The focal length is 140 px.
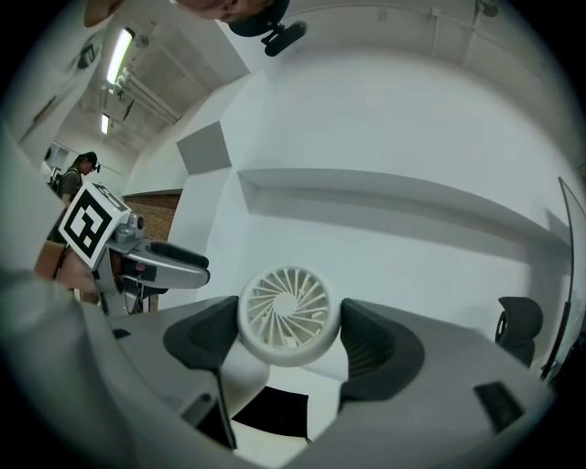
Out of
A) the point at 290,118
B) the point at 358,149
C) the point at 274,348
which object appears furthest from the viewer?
the point at 290,118

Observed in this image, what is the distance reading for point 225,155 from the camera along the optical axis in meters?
0.528

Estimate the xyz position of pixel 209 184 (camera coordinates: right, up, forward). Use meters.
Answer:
(-0.399, 0.223, 0.586)

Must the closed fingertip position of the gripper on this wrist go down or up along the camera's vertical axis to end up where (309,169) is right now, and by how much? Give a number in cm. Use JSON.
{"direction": "up", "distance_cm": 27.1}

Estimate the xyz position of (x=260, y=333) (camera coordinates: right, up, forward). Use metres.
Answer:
(-0.018, -0.058, 0.066)

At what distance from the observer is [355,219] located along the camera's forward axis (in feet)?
1.705

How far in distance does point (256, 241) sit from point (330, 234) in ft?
1.116

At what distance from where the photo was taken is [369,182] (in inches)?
17.25

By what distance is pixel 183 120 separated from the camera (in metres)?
1.427

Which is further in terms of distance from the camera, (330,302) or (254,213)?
(254,213)

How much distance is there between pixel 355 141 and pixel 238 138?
50.0 cm

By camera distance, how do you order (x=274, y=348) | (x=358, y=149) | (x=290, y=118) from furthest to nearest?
1. (x=290, y=118)
2. (x=358, y=149)
3. (x=274, y=348)

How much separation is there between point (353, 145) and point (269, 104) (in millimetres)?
625

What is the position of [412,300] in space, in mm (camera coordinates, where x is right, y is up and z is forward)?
(440, -257, 380)

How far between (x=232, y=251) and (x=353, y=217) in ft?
1.862

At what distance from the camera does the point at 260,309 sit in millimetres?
77

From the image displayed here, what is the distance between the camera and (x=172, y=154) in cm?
112.2

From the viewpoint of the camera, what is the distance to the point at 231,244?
0.622m

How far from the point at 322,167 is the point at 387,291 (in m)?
0.501

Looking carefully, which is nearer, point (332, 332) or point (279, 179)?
point (332, 332)

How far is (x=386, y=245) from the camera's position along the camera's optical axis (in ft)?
1.507

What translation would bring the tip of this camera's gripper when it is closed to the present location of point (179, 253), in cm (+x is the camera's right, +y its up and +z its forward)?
(-16.9, 1.9, 7.1)

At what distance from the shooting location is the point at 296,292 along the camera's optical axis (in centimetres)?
8.2

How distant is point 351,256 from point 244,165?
58.8 centimetres

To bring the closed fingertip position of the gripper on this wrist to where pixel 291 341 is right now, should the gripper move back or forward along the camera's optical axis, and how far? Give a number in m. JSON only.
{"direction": "back", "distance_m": 0.044}

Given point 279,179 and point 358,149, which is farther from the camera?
point 279,179

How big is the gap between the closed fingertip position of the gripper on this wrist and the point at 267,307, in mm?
32
